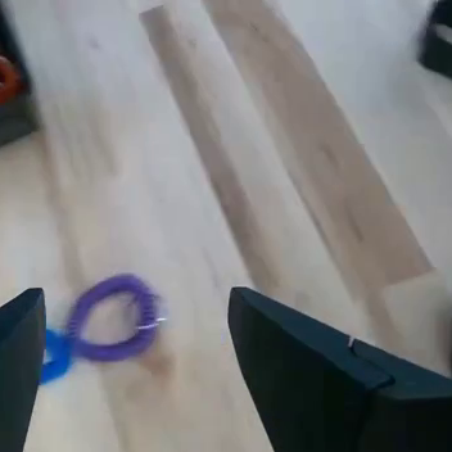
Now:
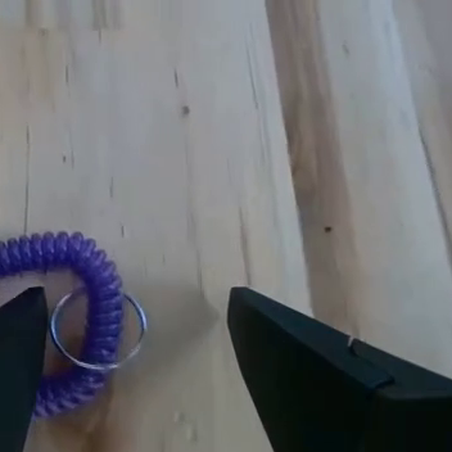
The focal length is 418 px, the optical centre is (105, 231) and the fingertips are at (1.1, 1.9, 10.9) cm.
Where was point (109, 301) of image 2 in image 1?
[148, 299]
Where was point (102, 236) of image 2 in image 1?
[139, 271]
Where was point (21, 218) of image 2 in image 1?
[99, 272]
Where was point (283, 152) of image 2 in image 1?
[215, 204]
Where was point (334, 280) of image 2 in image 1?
[258, 261]
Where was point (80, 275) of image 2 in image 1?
[132, 290]
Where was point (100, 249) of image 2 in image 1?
[139, 277]
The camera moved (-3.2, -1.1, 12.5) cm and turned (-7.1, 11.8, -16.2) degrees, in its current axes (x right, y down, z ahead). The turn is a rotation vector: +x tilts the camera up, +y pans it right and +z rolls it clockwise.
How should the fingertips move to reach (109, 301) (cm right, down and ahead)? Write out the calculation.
Match in image 1: (148, 299)
Lens distortion: small
Without the rotation = (148, 299) rotated by (7.1, -11.8, 16.2) degrees = (49, 244)
Disparity in x = 49 - 109 = -60 px
Pixels from centre = 49 - 105 = -56 px
Depth = (focal length * move right - pixels from centre * move ahead) / disparity = (418 * (-3.2) - (-56) * 12.5) / (-60) = (-1337.6 - (-700)) / (-60) = -637.6 / (-60) = 10.6 cm
Right of the camera = (x - centre x) * depth / focal length = (109 - 105) * 10.6 / 418 = 0.1 cm
Down from the camera = (y - centre y) * depth / focal length = (301 - 231) * 10.6 / 418 = 1.8 cm
Offset = (right, down, depth) - fingertips = (0.1, 1.8, 10.6) - (1.1, 1.9, 10.9) = (-1.0, -0.1, -0.3) cm
Would closing now pinch that exact spot? yes
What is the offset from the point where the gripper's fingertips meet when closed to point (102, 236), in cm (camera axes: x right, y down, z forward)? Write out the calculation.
Match in image 1: (139, 271)
Lens distortion: small
Without the rotation = (139, 271) rotated by (7.1, -11.8, 16.2) degrees = (48, 215)
Disparity in x = 48 - 102 = -54 px
Pixels from centre = 48 - 105 = -57 px
Depth = (focal length * move right - pixels from centre * move ahead) / disparity = (418 * (-3.2) - (-57) * 12.5) / (-54) = (-1337.6 - (-712.5)) / (-54) = -625.1 / (-54) = 11.6 cm
Right of the camera = (x - centre x) * depth / focal length = (102 - 105) * 11.6 / 418 = -0.1 cm
Down from the camera = (y - centre y) * depth / focal length = (236 - 231) * 11.6 / 418 = 0.1 cm
Offset = (right, down, depth) - fingertips = (-0.1, 0.1, 11.6) - (1.1, 1.9, 10.9) = (-1.2, -1.8, 0.7) cm
Would closing now pinch that exact spot? maybe
